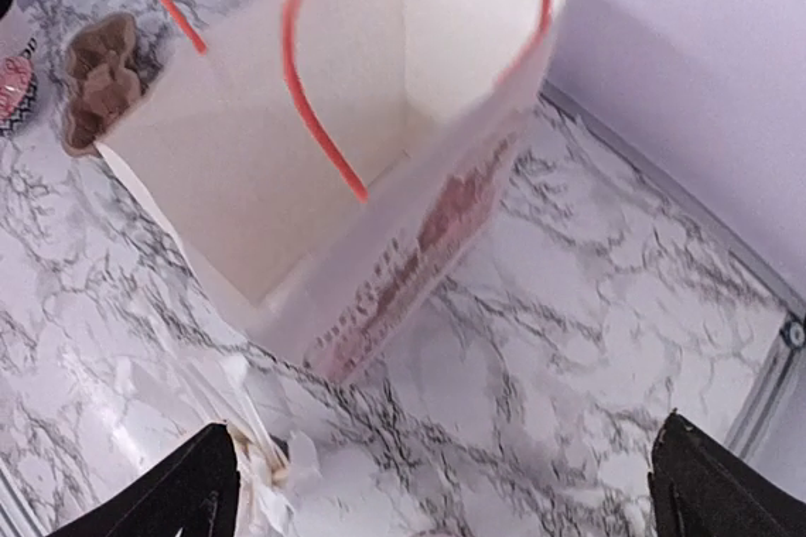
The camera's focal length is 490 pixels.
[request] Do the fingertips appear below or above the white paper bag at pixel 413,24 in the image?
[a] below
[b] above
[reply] a
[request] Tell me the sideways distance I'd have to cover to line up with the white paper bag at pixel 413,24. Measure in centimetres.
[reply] 1.8 centimetres left
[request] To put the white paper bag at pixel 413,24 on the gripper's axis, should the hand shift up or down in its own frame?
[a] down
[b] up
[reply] b
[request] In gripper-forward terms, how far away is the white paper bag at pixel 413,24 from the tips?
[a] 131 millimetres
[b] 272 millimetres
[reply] b
